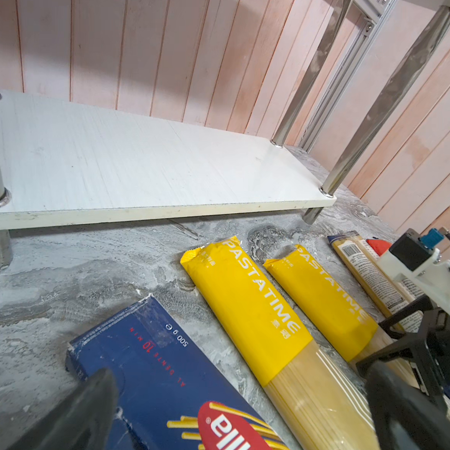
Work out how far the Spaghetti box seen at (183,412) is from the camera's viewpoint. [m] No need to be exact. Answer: approx. 0.17 m
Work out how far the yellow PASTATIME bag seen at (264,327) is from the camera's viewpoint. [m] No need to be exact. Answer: approx. 0.26 m
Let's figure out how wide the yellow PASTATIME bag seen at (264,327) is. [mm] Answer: approx. 72 mm
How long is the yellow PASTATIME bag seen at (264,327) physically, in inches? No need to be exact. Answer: approx. 6 in
